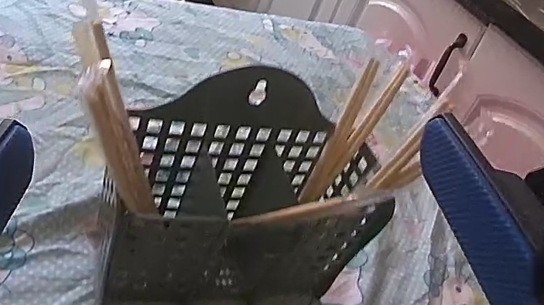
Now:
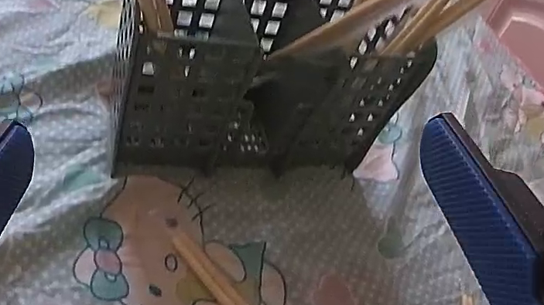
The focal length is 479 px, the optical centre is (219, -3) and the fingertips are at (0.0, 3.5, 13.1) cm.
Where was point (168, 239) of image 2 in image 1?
out of view
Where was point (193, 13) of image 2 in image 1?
[169, 172]
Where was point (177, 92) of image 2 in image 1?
[158, 240]
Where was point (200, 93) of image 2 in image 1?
[181, 239]
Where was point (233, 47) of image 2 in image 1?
[204, 222]
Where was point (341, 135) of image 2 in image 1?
[308, 271]
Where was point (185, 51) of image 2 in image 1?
[162, 225]
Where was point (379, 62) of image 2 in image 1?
[339, 219]
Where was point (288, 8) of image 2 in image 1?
[258, 164]
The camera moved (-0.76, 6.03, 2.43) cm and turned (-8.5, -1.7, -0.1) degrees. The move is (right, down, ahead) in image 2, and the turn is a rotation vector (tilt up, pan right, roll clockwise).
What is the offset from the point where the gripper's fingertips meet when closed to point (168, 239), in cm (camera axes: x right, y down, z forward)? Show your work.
Match in image 1: out of view, so can't triangulate
Depth ≈ 23.4 cm
Right of the camera ≈ -2.8 cm
Down from the camera ≈ 13.2 cm
From the fingertips = (right, down, depth) - fingertips = (-2.8, 13.2, 23.4) - (0.0, 3.5, 13.1) = (-2.8, 9.7, 10.3) cm
Between the fingers? no
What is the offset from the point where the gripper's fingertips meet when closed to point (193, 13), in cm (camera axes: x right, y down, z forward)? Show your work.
Match in image 1: (169, 172)
Lens distortion: too large to triangulate
Depth ≈ 29.6 cm
Right of the camera = (x - centre x) · depth / focal length = (193 - 219) · 29.6 / 479 = -1.6 cm
Down from the camera = (y - centre y) · depth / focal length = (13 - (-3)) · 29.6 / 479 = 1.0 cm
From the fingertips = (right, down, depth) - fingertips = (-1.6, 1.0, 29.6) - (0.0, 3.5, 13.1) = (-1.6, -2.5, 16.5) cm
Between the fingers? no
